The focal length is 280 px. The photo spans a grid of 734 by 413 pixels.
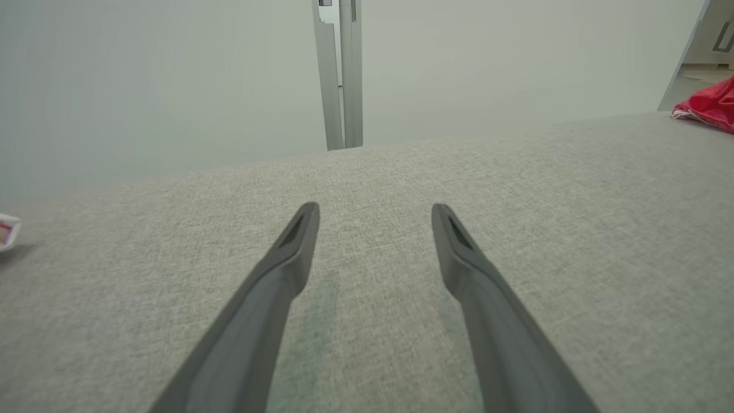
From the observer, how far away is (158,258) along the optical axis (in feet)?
0.428

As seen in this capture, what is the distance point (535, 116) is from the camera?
2.260 feet

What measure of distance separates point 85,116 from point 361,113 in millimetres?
454

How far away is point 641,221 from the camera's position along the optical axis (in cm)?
14.5

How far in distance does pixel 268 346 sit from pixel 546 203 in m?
0.163

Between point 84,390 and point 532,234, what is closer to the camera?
point 84,390

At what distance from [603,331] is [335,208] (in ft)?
0.423

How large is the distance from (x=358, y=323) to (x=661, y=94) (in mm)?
1189

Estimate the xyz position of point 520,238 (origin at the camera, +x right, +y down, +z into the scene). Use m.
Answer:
(0.075, 0.020, 0.136)

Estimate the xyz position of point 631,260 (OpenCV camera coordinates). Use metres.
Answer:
(0.120, 0.029, 0.122)

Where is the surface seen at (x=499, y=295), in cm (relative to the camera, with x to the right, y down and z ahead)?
(3.2, 2.4, 6.8)

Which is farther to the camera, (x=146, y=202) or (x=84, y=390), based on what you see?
(x=146, y=202)

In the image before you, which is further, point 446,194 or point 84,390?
point 446,194

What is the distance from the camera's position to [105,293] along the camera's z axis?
11.3 cm

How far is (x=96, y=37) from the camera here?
37.2 centimetres

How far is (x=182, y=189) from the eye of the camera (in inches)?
7.41

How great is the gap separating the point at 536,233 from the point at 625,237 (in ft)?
0.145

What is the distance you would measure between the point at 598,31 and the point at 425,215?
0.794m

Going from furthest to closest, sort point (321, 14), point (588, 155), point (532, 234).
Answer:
point (321, 14), point (588, 155), point (532, 234)

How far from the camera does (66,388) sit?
0.081 meters

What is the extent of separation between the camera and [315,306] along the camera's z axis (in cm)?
10.7

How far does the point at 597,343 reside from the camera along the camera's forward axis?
0.092 m

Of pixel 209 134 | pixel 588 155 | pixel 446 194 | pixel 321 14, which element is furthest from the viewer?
pixel 209 134
